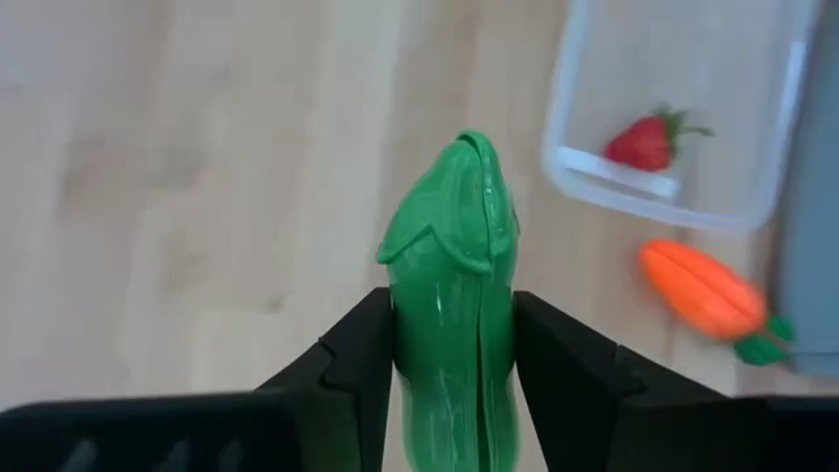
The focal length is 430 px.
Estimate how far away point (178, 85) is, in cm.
25.2
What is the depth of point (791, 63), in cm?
26.9
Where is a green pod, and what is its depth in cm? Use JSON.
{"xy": [447, 249], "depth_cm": 8.8}
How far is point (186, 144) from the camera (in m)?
0.250
